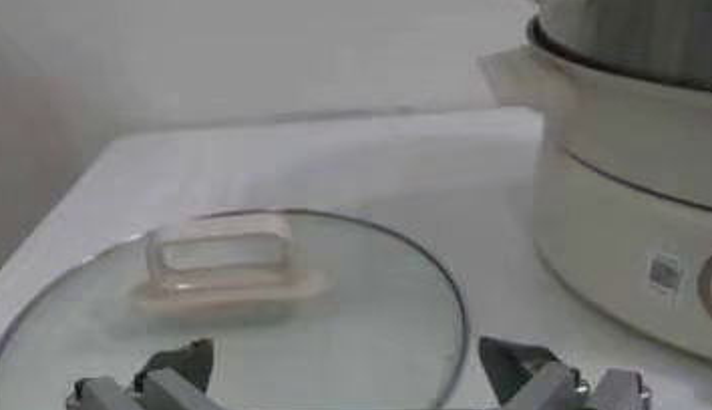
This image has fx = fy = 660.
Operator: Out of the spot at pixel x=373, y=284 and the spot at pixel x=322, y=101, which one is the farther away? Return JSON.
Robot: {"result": "spot at pixel x=322, y=101"}
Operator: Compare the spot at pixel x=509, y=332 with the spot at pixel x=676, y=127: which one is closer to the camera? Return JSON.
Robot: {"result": "spot at pixel x=676, y=127"}
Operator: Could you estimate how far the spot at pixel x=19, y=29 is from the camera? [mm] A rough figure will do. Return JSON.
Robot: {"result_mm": 694}
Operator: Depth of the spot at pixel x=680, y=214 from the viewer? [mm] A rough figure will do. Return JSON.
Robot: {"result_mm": 325}
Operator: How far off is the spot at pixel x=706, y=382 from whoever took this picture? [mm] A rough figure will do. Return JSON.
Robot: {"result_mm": 345}
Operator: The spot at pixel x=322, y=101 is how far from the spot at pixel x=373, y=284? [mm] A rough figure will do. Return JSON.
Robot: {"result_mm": 349}
